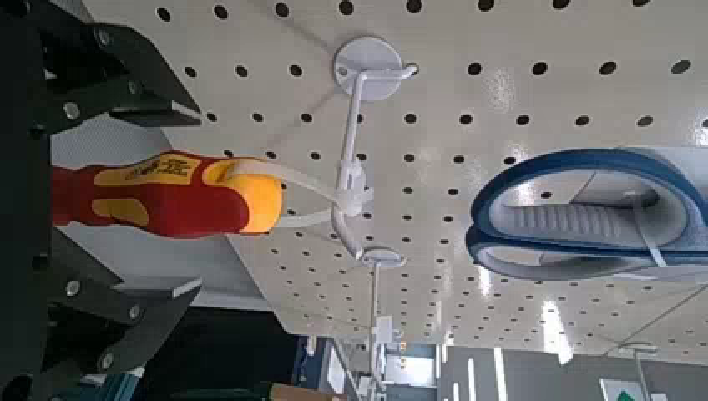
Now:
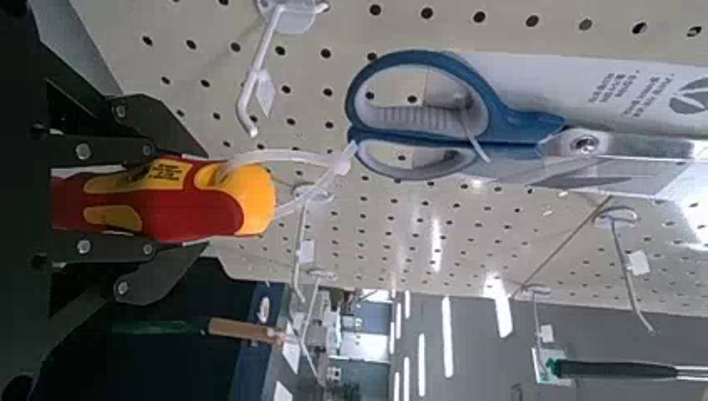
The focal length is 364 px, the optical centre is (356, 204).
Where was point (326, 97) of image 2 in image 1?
[407, 163]
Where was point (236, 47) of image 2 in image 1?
[306, 117]
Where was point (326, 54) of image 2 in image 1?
[411, 119]
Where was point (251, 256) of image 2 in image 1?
[311, 314]
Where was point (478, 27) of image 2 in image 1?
[604, 79]
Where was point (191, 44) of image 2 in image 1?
[257, 117]
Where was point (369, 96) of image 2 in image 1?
[458, 159]
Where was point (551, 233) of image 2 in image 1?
[667, 291]
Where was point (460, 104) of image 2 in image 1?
[633, 202]
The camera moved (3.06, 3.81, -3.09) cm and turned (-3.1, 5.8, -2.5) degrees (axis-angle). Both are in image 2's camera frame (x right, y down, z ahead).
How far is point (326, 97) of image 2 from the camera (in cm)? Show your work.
Same point in image 1: (407, 163)
Lens distortion: small
With the camera's turn undone = (407, 163) rotated by (3.1, -5.8, 2.5) degrees = (372, 145)
Disparity in y = 145 - 97 = 48 px
Pixels from centre = 145 - 204 = -59 px
Depth = (focal length · move down - pixels from centre · move ahead) / disparity = (364 · 3.81 - (-59) · (-3.09)) / 48 = (1386.84 - 182.31) / 48 = 1204.53 / 48 = 25.1 cm
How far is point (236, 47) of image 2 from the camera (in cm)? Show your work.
Same point in image 1: (306, 117)
Lens distortion: small
With the camera's turn undone = (306, 117) rotated by (3.1, -5.8, 2.5) degrees = (271, 91)
Disparity in y = 91 - 47 = 44 px
Pixels from centre = 91 - 204 = -113 px
Depth = (focal length · move down - pixels from centre · move ahead) / disparity = (364 · 3.81 - (-113) · (-3.09)) / 44 = (1386.84 - 349.17) / 44 = 1037.67 / 44 = 23.6 cm
